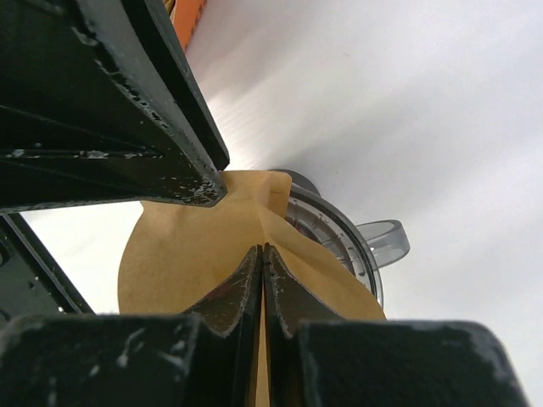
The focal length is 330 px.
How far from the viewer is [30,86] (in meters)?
0.064

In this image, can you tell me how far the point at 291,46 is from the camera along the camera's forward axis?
316mm

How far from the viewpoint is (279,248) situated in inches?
5.34

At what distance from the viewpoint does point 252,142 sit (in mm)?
334

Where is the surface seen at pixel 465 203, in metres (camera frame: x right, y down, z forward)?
(0.193, -0.003, 0.328)

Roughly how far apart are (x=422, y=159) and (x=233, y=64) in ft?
0.677

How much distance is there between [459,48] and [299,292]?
32.2cm

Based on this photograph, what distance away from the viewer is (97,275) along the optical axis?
371mm

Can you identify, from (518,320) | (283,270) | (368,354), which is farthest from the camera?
(518,320)

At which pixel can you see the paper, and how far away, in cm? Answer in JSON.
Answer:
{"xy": [187, 254], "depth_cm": 14.0}

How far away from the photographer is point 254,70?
32.2cm

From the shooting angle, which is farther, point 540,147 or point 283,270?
point 540,147

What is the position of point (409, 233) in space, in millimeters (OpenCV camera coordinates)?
(140, 28, 337)

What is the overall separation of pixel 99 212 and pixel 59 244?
0.063 m

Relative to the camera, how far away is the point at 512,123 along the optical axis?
1.027 feet

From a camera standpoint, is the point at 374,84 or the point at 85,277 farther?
the point at 85,277

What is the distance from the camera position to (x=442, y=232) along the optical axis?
1.099 ft

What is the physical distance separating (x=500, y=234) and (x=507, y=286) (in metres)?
0.056
